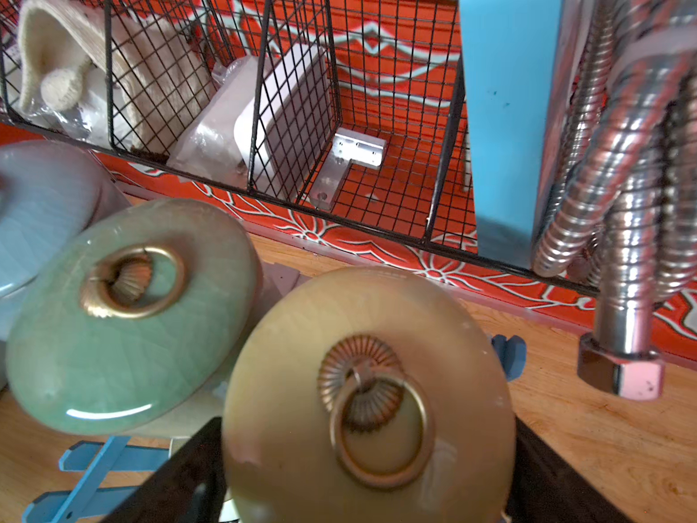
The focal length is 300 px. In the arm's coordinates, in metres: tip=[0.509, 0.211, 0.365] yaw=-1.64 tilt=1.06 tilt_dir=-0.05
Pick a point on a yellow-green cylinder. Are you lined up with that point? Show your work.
Yellow-green cylinder: pixel (295, 371)
Going straight down, the gripper lands at: (364, 432)
Gap right in the picture ≈ -0.017 m
Gap up in the picture ≈ 0.010 m
Picture right, in the arm's axes = (cos(yaw), sin(yaw)) = (cos(-1.64), sin(-1.64)) = (-0.069, -0.998)
Picture up, in the arm's axes = (-sin(yaw), cos(yaw)) = (0.998, -0.069)
Move = gap right × picture right + gap up × picture up = -0.017 × (-0.069, -0.998) + 0.010 × (0.998, -0.069) = (0.011, 0.016) m
New position = tip + move = (0.509, 0.211) + (0.011, 0.016) = (0.520, 0.227) m
Distance to move = √(0.011² + 0.016²) = 0.019 m
Lined up (within 0.02 m)? 0.019 < 0.02, so yes
